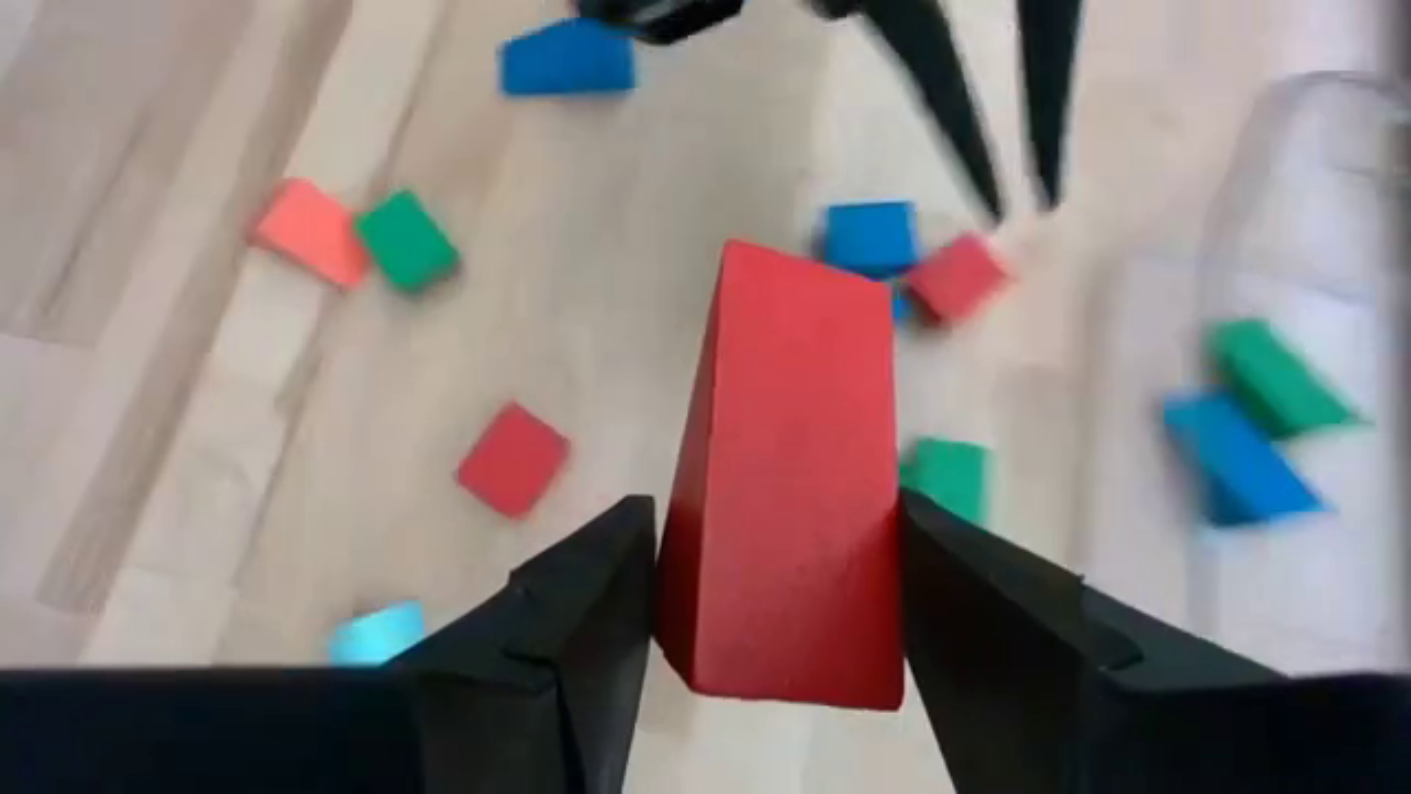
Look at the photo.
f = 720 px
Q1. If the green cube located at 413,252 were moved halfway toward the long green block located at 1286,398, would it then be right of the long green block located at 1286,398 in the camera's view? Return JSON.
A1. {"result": "no"}

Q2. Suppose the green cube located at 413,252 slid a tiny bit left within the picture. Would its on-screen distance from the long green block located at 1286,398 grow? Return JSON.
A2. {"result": "yes"}

